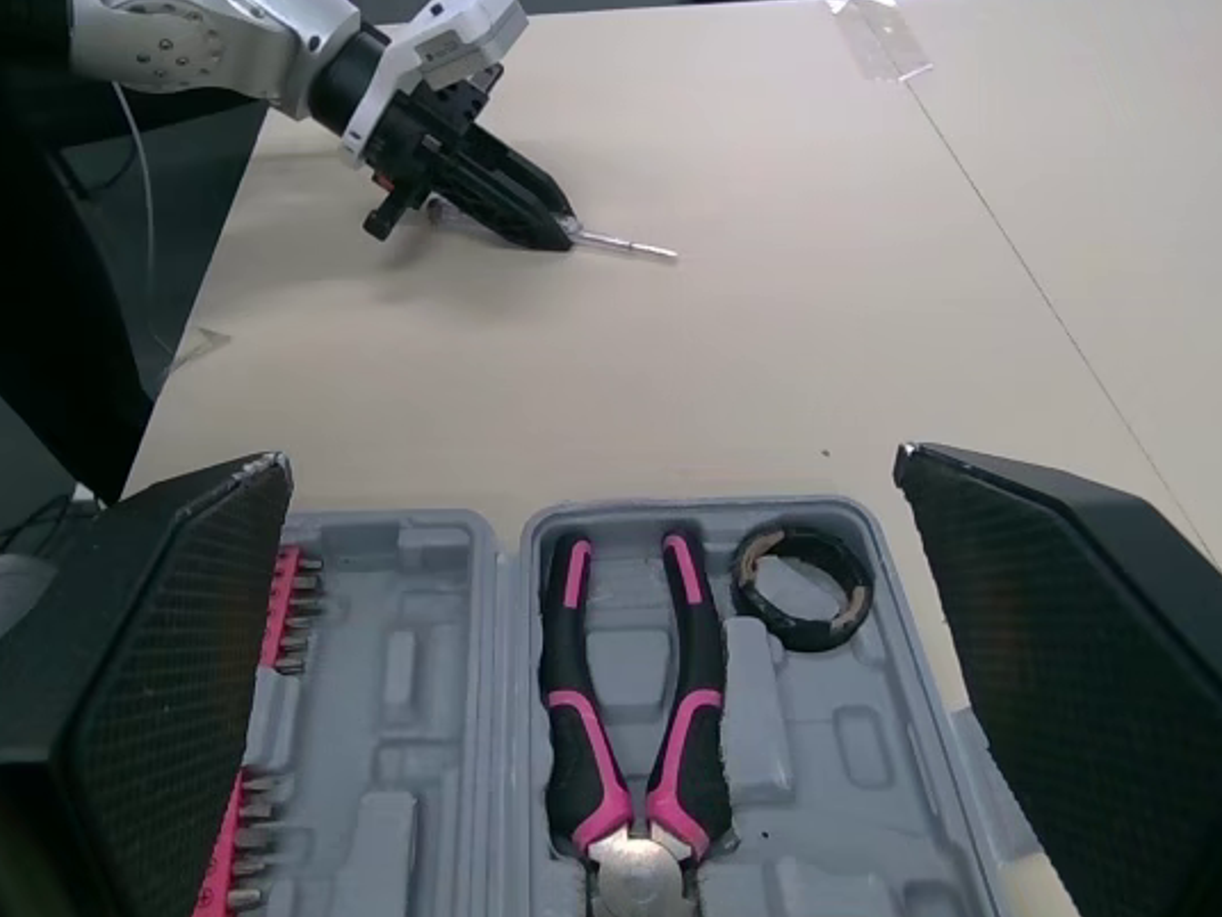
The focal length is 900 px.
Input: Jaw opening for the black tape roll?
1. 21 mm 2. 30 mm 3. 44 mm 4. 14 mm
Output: 3.
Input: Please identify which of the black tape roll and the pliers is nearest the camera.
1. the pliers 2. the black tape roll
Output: 1.
